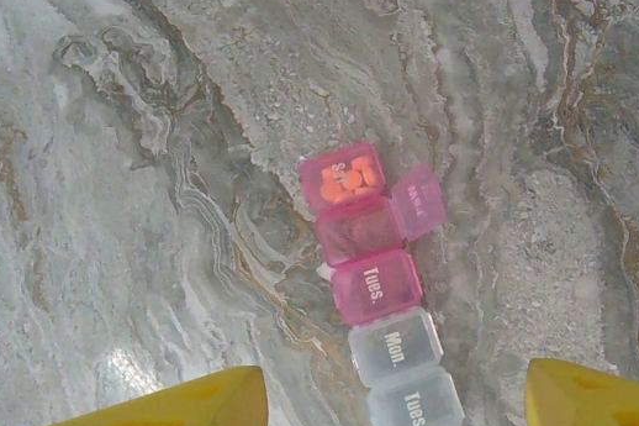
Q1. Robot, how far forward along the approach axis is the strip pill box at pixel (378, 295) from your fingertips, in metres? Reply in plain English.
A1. Roughly 0.118 m ahead of the tips.

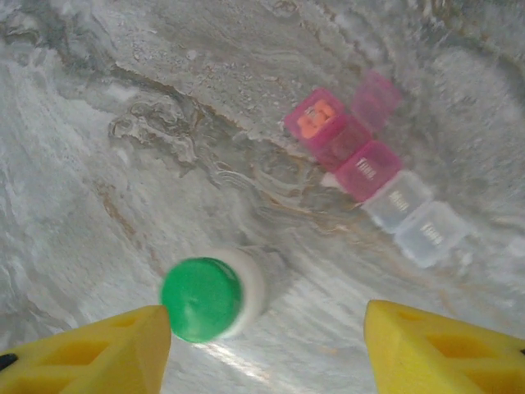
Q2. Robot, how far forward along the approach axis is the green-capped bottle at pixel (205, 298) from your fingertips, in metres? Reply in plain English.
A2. Roughly 0.046 m ahead of the tips.

